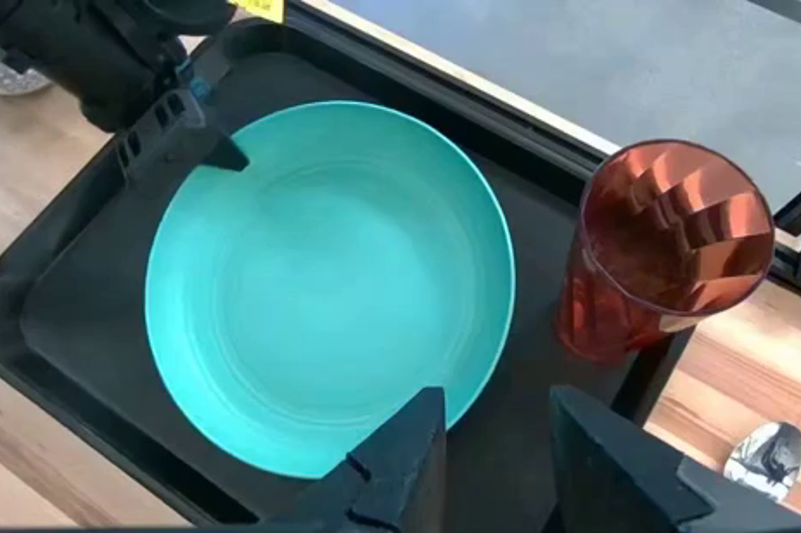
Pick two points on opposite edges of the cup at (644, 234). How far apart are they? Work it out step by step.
Real span ≈ 8.8 cm
Edges: (608, 160), (689, 324)
Apparent span = √((689 − 608)² + (324 − 160)²) = 183 px
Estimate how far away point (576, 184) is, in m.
0.43
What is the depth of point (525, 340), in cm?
40.9
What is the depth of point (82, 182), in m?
0.43
